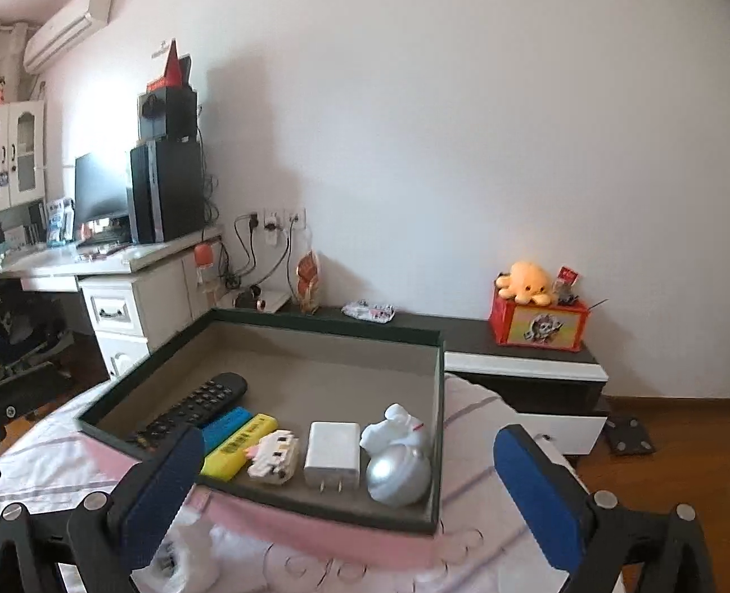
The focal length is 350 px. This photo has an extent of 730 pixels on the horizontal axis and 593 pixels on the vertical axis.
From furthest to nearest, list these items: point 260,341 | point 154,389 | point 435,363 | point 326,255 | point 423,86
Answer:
1. point 326,255
2. point 423,86
3. point 260,341
4. point 435,363
5. point 154,389

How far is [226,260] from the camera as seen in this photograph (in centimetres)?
136.3

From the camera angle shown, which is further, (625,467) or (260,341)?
(625,467)

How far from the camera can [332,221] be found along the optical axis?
126.7cm

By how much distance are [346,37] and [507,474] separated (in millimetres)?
1389

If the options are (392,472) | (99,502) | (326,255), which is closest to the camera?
(99,502)

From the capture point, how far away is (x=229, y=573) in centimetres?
15.2

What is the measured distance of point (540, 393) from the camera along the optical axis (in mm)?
963

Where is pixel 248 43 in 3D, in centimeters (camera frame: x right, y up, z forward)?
(-44.6, 104.0, 107.1)

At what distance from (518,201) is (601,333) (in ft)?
2.19

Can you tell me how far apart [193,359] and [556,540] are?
38.1 centimetres

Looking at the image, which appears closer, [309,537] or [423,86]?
[309,537]

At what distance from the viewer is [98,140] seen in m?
1.28

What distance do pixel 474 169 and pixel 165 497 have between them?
1.25m

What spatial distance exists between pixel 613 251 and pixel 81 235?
256.2 cm

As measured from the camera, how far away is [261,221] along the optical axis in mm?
1301

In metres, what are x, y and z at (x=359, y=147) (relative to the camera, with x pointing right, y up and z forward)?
(-0.014, 0.536, 1.164)

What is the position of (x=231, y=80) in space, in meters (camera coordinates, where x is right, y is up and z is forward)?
(-0.518, 0.889, 1.132)

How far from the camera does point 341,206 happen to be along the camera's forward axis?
124.4 centimetres

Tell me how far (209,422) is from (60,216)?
209.2 cm

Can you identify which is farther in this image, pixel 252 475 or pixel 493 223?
pixel 493 223

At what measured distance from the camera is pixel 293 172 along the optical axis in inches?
48.28

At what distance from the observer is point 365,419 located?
0.986 feet
